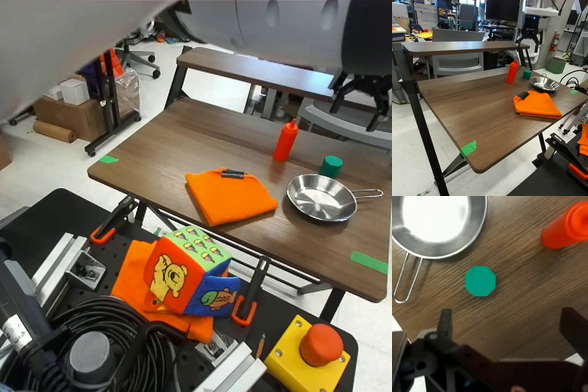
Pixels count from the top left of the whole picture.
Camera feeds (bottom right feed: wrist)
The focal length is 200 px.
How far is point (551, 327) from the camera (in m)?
0.289
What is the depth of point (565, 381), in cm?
8.3
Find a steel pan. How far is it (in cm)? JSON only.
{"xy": [433, 224], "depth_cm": 27.8}
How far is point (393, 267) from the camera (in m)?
0.289
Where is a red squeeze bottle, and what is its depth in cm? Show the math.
Position in the image: (573, 226)
Edge pixels: (568, 209), (577, 243)
Span in pixels = √((577 - 568)² + (243 - 209)²) = 35 px
Real span ≈ 3.3 cm
Depth = focal length · real span / span in pixels = 200 · 3.3 / 35 = 18.9 cm
